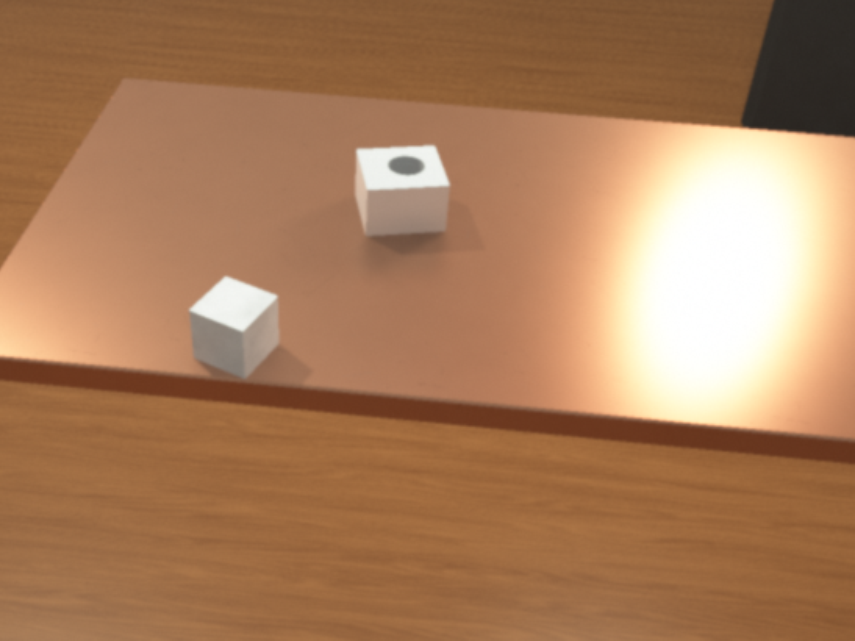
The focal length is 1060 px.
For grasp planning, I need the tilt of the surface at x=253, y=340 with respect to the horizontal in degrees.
90

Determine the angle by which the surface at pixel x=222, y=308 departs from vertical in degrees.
90

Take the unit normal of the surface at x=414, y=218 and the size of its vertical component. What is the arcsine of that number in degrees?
0

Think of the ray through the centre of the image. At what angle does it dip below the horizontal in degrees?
40

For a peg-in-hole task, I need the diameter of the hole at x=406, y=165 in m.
0.04

